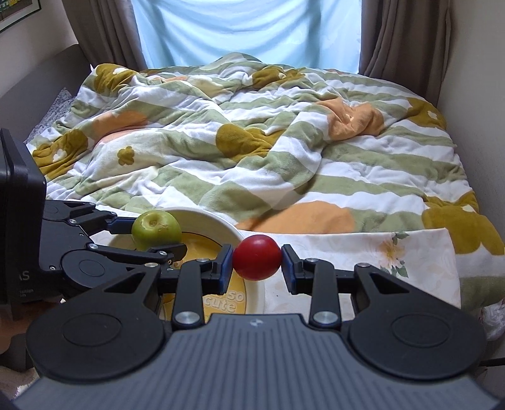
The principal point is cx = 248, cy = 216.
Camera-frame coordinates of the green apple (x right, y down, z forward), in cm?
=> (-9.1, 3.2, 20.0)
